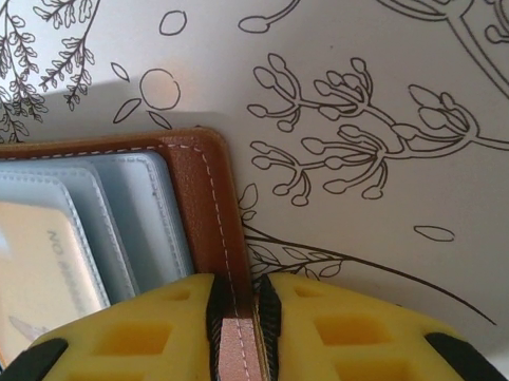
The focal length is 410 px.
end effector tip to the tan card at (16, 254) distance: 5 cm
